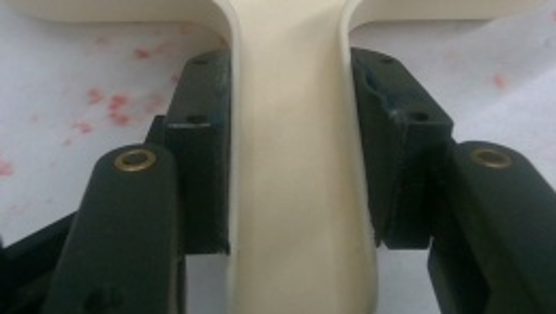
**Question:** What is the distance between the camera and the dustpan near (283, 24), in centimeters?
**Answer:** 10.8

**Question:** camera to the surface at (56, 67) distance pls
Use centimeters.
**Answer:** 12.6

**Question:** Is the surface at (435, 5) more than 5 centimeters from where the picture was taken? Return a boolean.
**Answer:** True

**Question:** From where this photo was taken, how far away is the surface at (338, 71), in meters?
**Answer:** 0.101

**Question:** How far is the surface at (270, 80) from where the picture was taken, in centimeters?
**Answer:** 10.4

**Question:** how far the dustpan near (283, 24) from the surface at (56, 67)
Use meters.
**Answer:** 0.066

